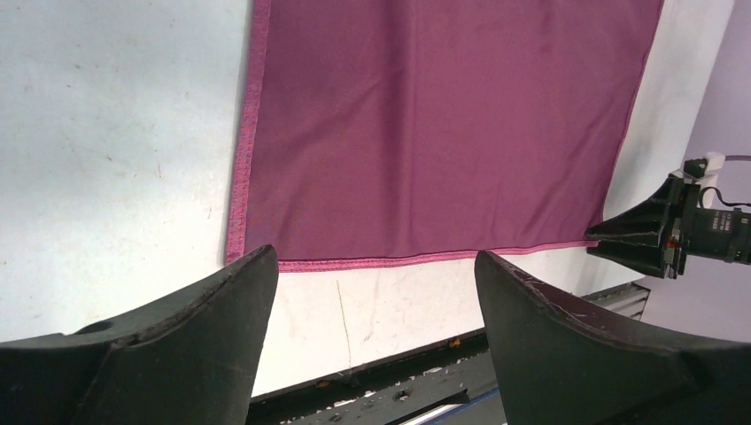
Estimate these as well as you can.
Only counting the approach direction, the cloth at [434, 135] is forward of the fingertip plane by 138 mm.
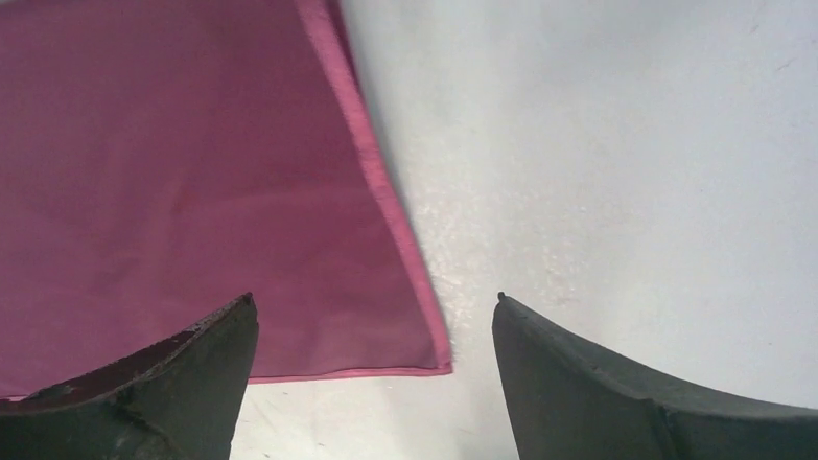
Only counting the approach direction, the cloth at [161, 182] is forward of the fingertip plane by 71 mm.
